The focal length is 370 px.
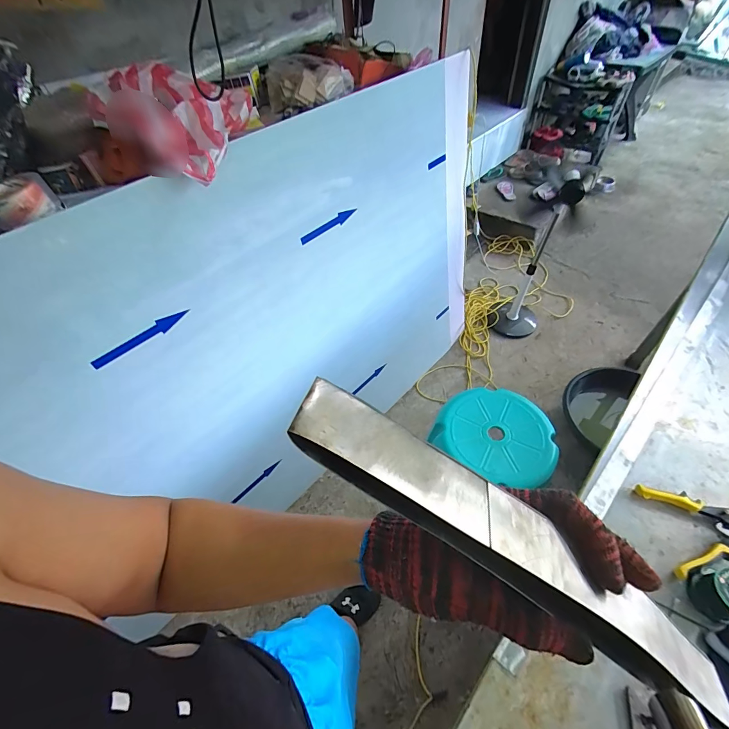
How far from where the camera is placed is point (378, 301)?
1.370 m

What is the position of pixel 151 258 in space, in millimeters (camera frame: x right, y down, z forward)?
(-446, -223, 769)

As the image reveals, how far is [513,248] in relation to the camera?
251.7 cm

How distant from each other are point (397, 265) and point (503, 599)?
128.3cm

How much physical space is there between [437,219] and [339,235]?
0.516m

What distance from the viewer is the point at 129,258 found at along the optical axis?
0.741 m

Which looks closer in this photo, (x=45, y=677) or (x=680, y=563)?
(x=45, y=677)

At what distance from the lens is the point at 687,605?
0.610 metres

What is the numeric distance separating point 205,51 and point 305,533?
1.135 meters

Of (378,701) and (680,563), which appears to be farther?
(378,701)

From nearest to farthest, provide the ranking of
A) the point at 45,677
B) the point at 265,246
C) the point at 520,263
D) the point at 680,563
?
the point at 45,677 < the point at 680,563 < the point at 265,246 < the point at 520,263

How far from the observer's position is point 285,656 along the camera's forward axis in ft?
1.586

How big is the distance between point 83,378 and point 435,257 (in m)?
1.290

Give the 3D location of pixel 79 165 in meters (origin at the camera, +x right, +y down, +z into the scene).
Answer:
(-0.630, -0.440, 0.813)

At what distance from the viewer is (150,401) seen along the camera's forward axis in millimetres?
866

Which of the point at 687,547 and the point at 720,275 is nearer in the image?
the point at 687,547

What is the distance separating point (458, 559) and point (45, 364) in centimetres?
86.4

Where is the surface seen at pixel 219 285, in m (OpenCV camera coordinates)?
(-0.364, -0.198, 0.925)

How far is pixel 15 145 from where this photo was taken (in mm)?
749

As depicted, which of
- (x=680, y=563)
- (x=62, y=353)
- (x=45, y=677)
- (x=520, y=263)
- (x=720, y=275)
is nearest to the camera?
(x=45, y=677)

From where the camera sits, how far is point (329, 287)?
1.195 meters

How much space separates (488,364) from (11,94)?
6.143ft

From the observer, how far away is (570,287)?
2.232 m
